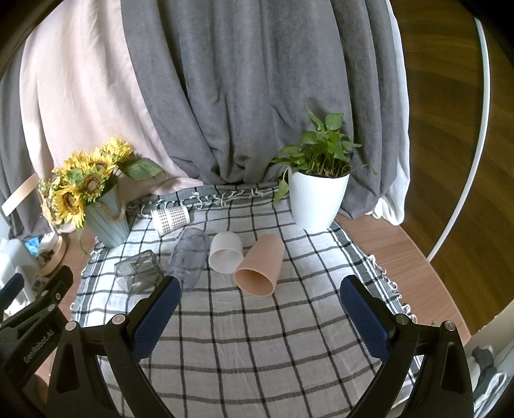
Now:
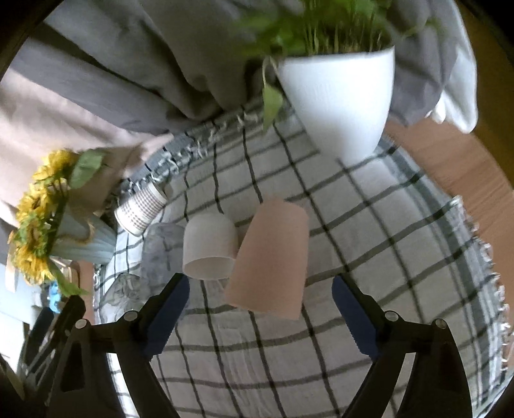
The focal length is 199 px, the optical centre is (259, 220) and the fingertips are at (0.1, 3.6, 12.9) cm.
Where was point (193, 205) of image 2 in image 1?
[209, 231]
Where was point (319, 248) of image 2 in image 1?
[286, 267]
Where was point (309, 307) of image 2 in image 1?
[277, 294]
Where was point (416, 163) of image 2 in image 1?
[349, 238]
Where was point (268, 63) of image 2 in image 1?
[288, 169]
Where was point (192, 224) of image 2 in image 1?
[220, 235]
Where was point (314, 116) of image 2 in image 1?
[300, 203]
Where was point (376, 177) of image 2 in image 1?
[324, 241]
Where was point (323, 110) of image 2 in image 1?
[305, 201]
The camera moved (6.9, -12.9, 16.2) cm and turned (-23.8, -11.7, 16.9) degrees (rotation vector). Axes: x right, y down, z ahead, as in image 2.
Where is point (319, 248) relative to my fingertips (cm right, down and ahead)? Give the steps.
Match in image 1: (286, 267)
Lens distortion: small
Without the rotation = (286, 267) rotated by (23.8, 11.7, -16.9) degrees = (330, 167)
Parallax in y = 167 - 248 = -81 px
Pixels from centre = 167 - 220 = -53 px
Depth = (focal length · move down - pixels from centre · move ahead) / parallax = (199 · (-12.9) - (-53) · 16.2) / (-81) = (-2567.1 - (-858.6)) / (-81) = -1708.5 / (-81) = 21.1 cm
Right of the camera ≈ 6.6 cm
Down from the camera ≈ 3.0 cm
Offset = (right, down, depth) - fingertips = (6.6, 3.0, 21.1) - (0.1, 3.6, 12.9) = (6.5, -0.6, 8.2) cm
Between the fingers? no
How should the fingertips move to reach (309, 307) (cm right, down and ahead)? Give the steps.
Match in image 1: (277, 294)
Lens distortion: small
Without the rotation = (277, 294) rotated by (23.8, 11.7, -16.9) degrees = (326, 196)
Parallax in y = 196 - 307 = -111 px
Pixels from centre = 196 - 220 = -24 px
Depth = (focal length · move down - pixels from centre · move ahead) / parallax = (199 · (-12.9) - (-24) · 16.2) / (-111) = (-2567.1 - (-388.8)) / (-111) = -2178.3 / (-111) = 19.6 cm
Right of the camera ≈ 5.4 cm
Down from the camera ≈ 9.4 cm
Offset = (right, down, depth) - fingertips = (5.4, 9.4, 19.6) - (0.1, 3.6, 12.9) = (5.3, 5.8, 6.7) cm
Between the fingers? no
